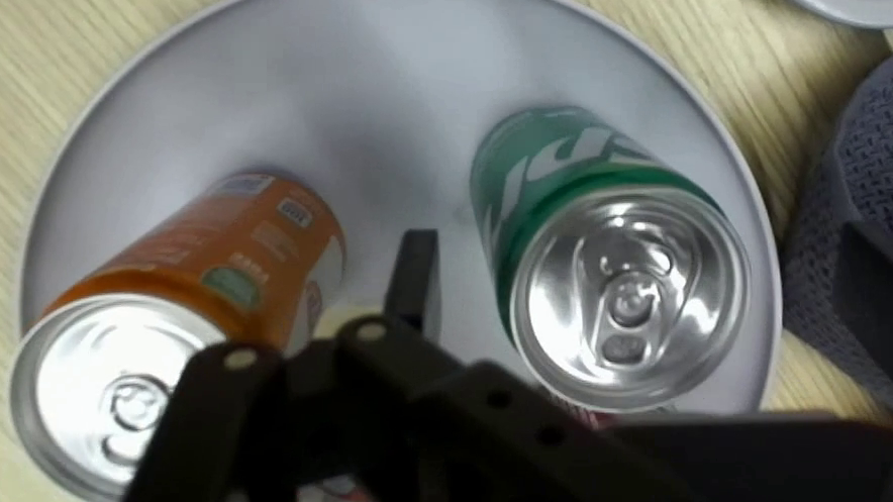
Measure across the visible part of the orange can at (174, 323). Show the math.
Actual size ≈ 10.7 cm
Endpoints: (29, 453), (319, 196)
Size in pixels = √((319 − 29)² + (453 − 196)²) = 387 px
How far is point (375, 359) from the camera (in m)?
0.105
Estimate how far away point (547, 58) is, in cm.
24.5
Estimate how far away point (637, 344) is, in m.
0.164
